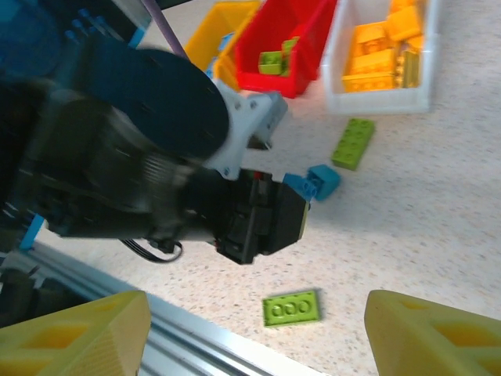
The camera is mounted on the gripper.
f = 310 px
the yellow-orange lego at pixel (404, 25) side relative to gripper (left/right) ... right
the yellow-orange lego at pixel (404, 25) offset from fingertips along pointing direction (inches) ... 13.6
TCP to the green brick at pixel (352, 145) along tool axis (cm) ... 29.7
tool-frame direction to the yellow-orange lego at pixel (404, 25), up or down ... up
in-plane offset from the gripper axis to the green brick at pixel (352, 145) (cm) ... right 12.2, down 4.4
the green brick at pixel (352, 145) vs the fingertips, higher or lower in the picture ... higher
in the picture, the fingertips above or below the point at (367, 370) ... above
